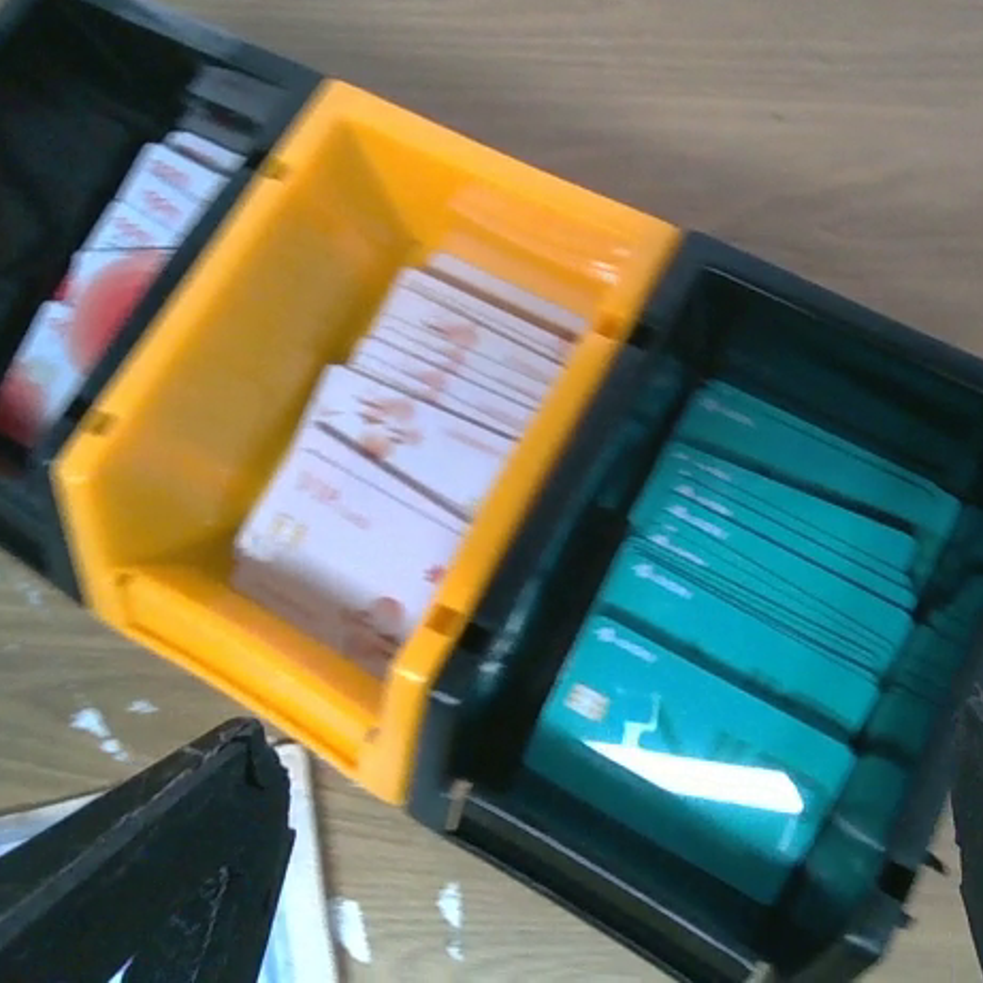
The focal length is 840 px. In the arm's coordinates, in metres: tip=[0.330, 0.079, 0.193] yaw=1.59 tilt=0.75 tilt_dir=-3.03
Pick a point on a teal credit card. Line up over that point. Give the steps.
Teal credit card: pixel (683, 758)
Where the gripper would land: (666, 733)
Error right in the picture ≈ 0.005 m
Error up in the picture ≈ -0.007 m
Picture right, in the arm's axes = (cos(yaw), sin(yaw)) = (cos(1.59), sin(1.59)) = (-0.019, 1.000)
Picture up, in the arm's axes = (-sin(yaw), cos(yaw)) = (-1.000, -0.019)
Move = error right * picture right + error up * picture up = 0.005 * (-0.019, 1.000) + (-0.007) * (-1.000, -0.019) = (0.007, 0.005) m
Goal = tip + move = (0.330, 0.079) + (0.007, 0.005) = (0.337, 0.084) m
Distance to move = sqrt(0.007^2 + 0.005^2) = 0.009 m
Lined up before the move (within 0.02 m)? 0.009 < 0.02, so yes
